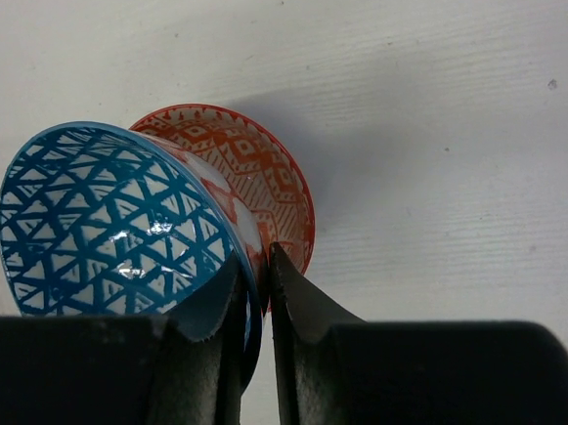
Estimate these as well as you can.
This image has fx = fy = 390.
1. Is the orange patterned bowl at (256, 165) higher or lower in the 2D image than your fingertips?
higher
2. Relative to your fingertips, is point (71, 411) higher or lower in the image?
lower
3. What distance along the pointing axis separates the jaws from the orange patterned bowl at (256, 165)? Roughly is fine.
4 centimeters
